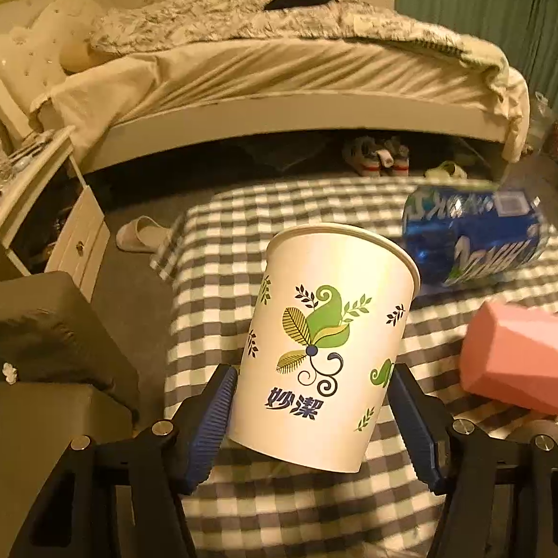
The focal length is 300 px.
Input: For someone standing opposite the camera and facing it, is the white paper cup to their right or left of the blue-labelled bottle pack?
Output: right
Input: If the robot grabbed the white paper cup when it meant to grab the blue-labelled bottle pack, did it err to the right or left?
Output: left
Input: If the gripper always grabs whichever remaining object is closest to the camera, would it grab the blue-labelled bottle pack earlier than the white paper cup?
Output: no
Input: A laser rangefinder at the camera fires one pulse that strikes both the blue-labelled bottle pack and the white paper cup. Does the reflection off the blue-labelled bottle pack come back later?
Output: yes
